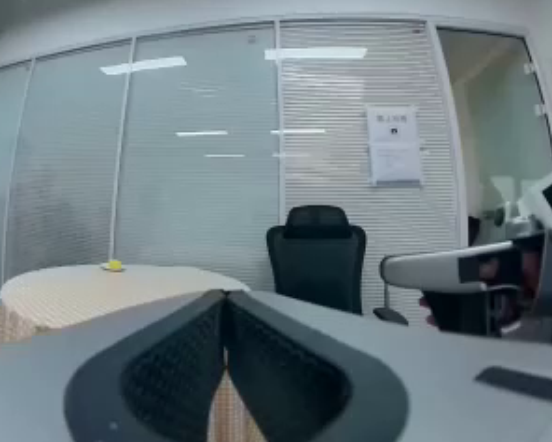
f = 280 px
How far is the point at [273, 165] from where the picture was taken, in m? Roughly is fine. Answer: 1.66
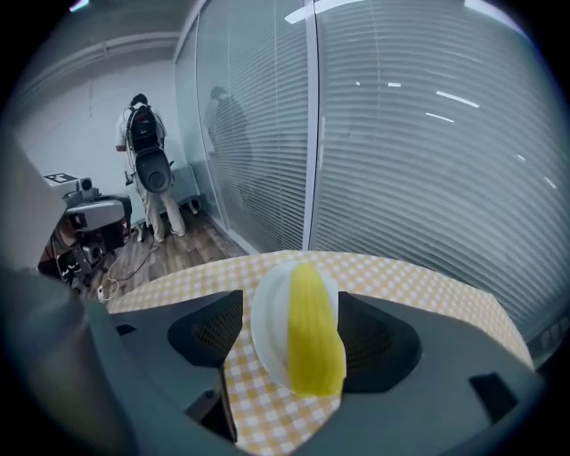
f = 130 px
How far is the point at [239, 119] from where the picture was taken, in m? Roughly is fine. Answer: 0.53
